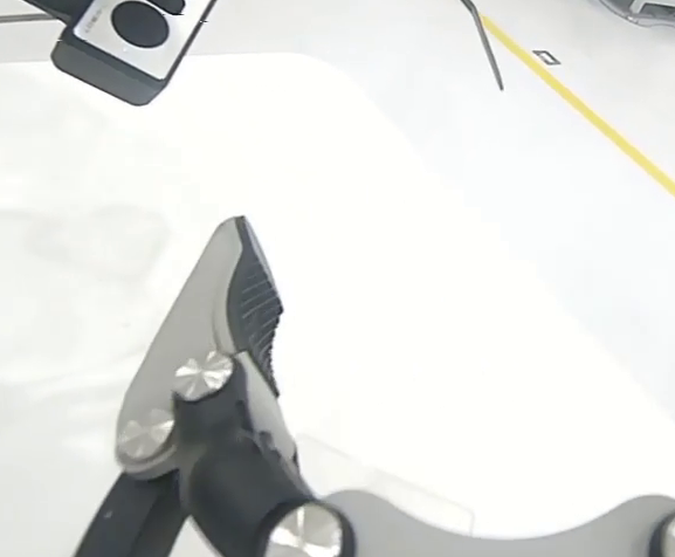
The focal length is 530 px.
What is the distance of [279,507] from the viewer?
0.249 ft

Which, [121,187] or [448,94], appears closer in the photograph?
[121,187]

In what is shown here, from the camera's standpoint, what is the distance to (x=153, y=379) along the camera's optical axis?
0.323ft

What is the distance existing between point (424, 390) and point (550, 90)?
2189mm

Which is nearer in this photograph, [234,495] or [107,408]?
[234,495]

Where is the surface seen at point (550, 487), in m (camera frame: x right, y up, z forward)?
(0.132, -0.129, 0.324)

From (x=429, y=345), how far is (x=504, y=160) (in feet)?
4.984

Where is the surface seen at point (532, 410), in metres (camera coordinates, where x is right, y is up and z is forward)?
(0.134, -0.091, 0.355)

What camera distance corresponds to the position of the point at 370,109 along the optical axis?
0.538 meters

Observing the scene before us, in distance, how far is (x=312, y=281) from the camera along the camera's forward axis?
38.8cm

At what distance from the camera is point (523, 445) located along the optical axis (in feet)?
1.110

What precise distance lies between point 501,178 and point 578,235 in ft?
1.060

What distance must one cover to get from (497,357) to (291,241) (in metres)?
0.171

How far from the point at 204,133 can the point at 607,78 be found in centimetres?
257.6

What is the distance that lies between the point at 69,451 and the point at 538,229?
1463 millimetres

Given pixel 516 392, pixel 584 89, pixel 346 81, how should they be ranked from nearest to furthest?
pixel 516 392, pixel 346 81, pixel 584 89

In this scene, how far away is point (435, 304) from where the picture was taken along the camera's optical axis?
0.396 meters

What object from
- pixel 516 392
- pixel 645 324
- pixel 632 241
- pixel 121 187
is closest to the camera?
pixel 516 392

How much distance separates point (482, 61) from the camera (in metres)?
2.135

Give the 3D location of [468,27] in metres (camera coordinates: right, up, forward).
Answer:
(0.604, 1.206, 2.307)

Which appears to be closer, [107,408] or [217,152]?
[107,408]

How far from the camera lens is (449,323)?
1.271ft

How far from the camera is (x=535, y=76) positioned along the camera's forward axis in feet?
7.118
